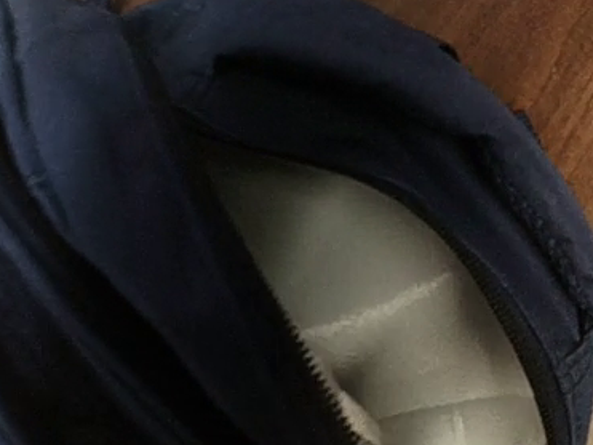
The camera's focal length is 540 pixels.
Determine whether the point at <275, 29> is located at a distance greater than 0.07 meters from the camera. (Y/N)
Y
In terms of distance to the camera, which is greater: the point at <95, 175> or the point at <208, 125>?
the point at <208, 125>
Is the point at <325, 50> more than 0.07 meters from where the picture was taken? (Y/N)
Y
Could you estimate how far the point at <409, 444> is from the camera? (in m)
0.187 meters
From where this photo was taken, how far away is the point at <504, 263>? (in m)
0.119 meters
Report the depth value at the point at <272, 333>. (in m)
0.094 meters
In the actual world, the point at <95, 175> is how far from the point at <325, 50>? (in m)
0.075 meters
Tell me the distance between the point at <409, 444> and the point at <275, 29>. (in m)
0.152 meters
